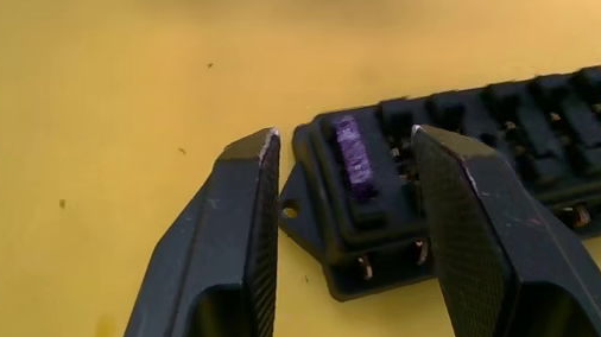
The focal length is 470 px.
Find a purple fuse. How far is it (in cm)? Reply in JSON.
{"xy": [352, 156], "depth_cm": 12.5}
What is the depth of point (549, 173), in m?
0.126
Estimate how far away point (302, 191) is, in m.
0.134
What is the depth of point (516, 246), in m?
0.062
